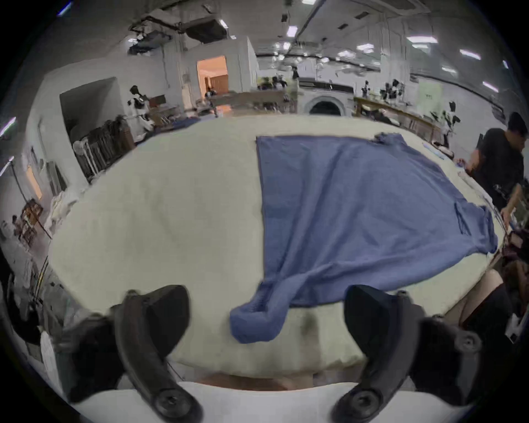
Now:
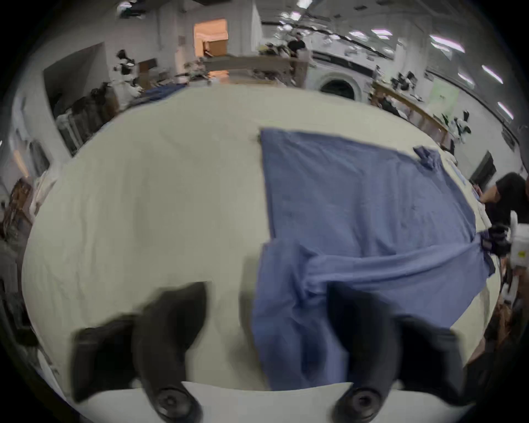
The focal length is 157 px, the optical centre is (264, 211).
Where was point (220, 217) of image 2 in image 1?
[240, 168]
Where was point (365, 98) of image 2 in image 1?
[349, 112]
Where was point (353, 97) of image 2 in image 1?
[339, 114]
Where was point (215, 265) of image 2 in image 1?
[238, 181]
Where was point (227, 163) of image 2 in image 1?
[241, 151]
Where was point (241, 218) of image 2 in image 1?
[250, 167]
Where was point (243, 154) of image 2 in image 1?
[250, 148]
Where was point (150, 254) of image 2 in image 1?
[203, 183]
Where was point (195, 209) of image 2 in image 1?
[227, 167]
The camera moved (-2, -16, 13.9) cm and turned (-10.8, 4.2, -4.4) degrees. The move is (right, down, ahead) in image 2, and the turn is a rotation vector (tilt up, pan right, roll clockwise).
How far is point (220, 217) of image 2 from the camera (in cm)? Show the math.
Same point in image 1: (240, 168)
Lens distortion: small
Corrected for the turn = (240, 168) rotated by (10.8, -4.2, 4.4) degrees = (231, 131)
Disparity in y = 131 - 217 = -86 px
Pixels from centre = 131 - 211 = -80 px
Depth = (focal length * move down - pixels from centre * move ahead) / disparity = (157 * (-16) - (-80) * 13.9) / (-86) = (-2512 - (-1112)) / (-86) = -1400 / (-86) = 16.3 cm
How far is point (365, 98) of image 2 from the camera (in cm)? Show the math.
Same point in image 1: (349, 112)
Lens distortion: too large to triangulate
Depth by eye ~ 96.1 cm
